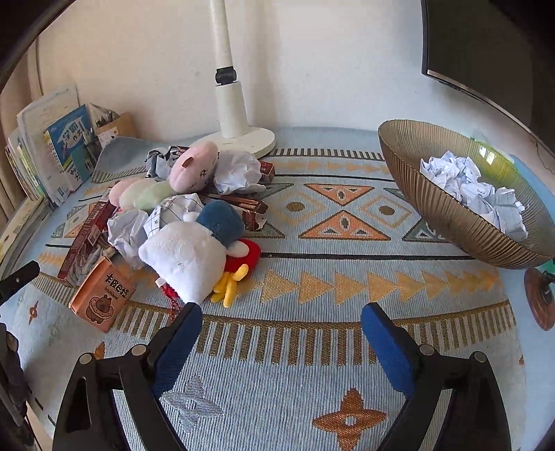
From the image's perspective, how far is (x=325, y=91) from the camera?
1.053 feet

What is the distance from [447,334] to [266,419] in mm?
143

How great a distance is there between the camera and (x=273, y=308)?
5.87 inches

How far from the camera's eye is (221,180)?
19.3cm

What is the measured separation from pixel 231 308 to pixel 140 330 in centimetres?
8.2

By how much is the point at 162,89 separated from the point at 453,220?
1.779 ft

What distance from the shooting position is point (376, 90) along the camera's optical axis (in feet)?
0.981

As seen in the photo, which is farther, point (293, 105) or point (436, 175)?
point (293, 105)

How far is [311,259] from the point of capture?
17.6cm

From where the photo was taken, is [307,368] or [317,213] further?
[317,213]

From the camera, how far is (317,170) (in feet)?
0.884

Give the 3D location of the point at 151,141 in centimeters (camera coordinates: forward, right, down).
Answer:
(41.9, -32.0, -26.0)

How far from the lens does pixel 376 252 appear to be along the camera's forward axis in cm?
17.6

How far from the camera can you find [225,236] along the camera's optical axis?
15.1 centimetres

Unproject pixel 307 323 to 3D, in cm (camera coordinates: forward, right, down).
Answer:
(13.9, 1.9, 5.3)

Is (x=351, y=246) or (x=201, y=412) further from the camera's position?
(x=351, y=246)

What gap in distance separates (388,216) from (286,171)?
143 mm
